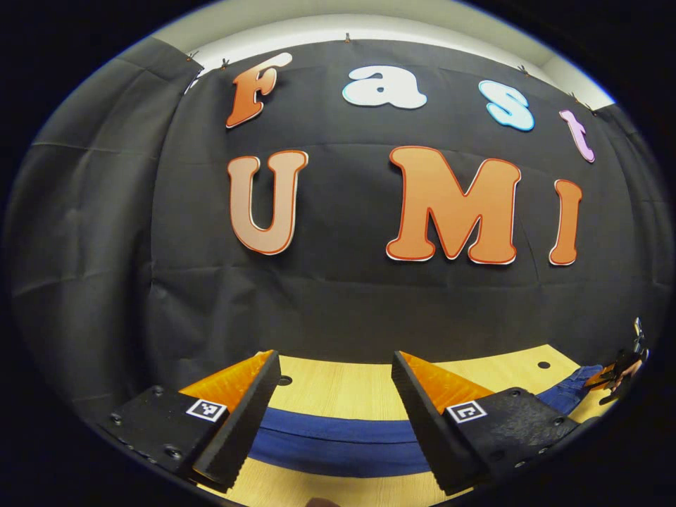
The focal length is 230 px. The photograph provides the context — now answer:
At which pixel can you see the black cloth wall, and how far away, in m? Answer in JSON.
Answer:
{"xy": [344, 303], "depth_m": 0.565}

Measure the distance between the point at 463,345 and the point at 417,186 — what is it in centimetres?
54.2

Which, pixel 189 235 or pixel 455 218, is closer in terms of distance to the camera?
pixel 455 218

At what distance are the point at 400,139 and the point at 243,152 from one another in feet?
1.357

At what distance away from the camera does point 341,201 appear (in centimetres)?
49.7

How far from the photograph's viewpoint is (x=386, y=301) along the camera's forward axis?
54.9cm

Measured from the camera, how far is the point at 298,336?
633 millimetres

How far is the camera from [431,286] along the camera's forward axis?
518 millimetres

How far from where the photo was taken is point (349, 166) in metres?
0.476

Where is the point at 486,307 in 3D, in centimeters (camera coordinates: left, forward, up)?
(-41.8, 51.6, -16.9)

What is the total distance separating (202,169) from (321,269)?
0.497 m

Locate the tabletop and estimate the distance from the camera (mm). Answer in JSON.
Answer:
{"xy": [338, 387], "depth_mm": 527}

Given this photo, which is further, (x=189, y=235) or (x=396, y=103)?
(x=189, y=235)

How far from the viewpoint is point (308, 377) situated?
579mm

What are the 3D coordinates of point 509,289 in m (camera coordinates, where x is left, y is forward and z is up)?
(-0.485, 0.495, -0.113)

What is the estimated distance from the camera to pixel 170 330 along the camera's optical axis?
0.587 m

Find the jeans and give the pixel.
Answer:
[338,440]

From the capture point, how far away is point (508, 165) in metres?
0.401

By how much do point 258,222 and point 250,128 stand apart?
0.311m
